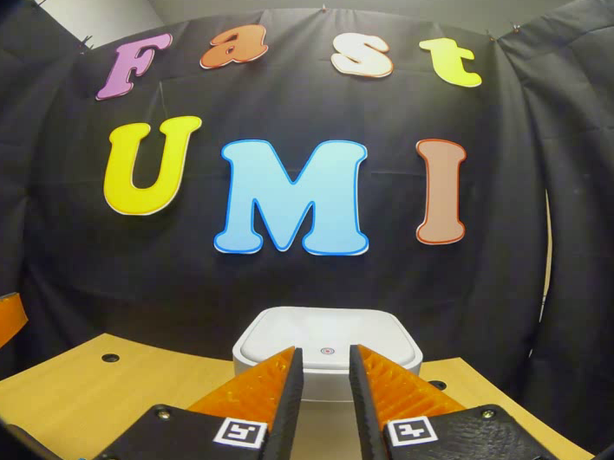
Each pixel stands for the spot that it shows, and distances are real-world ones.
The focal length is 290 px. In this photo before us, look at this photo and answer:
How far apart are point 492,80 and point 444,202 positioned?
0.481 meters

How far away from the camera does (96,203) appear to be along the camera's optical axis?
519 millimetres

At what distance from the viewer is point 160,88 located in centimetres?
53.4

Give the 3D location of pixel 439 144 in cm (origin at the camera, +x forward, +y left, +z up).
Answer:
(52.2, -28.7, 21.5)

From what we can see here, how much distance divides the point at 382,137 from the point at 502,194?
340 mm

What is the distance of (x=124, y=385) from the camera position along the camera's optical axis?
14.69 inches

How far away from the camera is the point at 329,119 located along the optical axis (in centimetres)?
52.3

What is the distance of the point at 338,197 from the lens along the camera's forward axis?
1.636 ft

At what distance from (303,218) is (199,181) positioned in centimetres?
23.4

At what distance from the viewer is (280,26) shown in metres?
0.552

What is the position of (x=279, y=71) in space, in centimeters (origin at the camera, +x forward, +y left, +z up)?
(53.6, 7.0, 41.8)

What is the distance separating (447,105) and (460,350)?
27.43 inches

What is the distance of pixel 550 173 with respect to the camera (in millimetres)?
488

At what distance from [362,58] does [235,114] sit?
34.9 cm

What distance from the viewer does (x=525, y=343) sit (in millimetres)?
507

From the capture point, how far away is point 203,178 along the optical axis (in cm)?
52.4

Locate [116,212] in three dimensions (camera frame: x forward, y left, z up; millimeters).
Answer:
(521, 442, 46)

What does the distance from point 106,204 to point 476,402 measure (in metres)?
0.972
